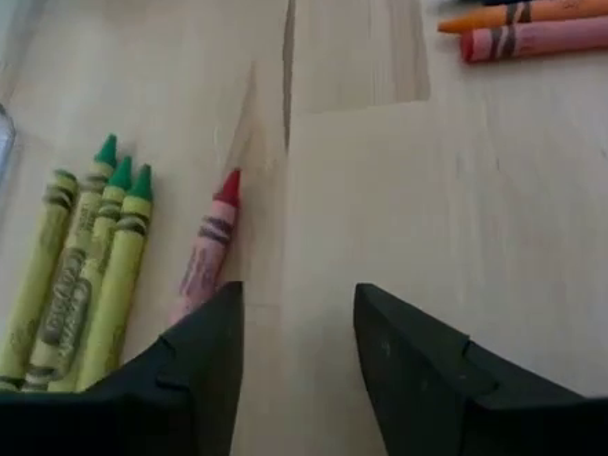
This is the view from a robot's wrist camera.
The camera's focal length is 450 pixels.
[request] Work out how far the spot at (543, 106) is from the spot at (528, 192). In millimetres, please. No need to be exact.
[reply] 28 millimeters
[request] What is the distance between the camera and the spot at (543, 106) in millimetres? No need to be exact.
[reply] 131 millimeters
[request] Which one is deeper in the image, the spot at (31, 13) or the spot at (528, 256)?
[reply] the spot at (31, 13)
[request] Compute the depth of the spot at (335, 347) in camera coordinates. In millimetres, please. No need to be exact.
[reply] 113 millimeters
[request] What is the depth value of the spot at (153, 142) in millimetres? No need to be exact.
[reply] 151 millimeters
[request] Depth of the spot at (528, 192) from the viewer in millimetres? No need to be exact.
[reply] 122 millimeters
